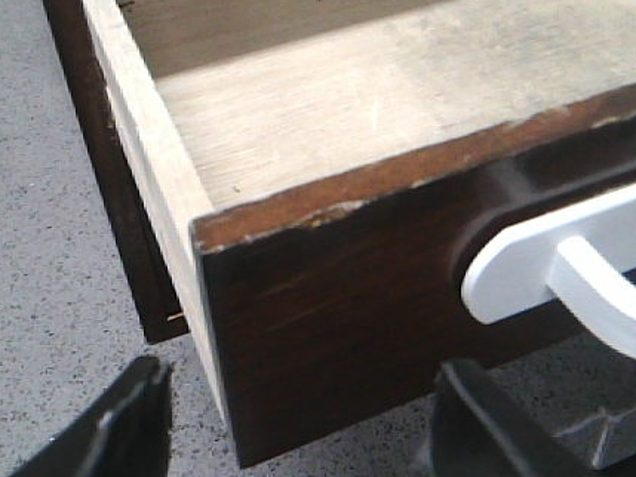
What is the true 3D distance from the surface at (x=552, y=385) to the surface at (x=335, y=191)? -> approximately 222 millimetres
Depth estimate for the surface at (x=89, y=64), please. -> approximately 250 millimetres
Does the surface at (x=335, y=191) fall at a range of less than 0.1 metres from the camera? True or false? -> false
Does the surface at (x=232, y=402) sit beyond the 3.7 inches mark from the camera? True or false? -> true
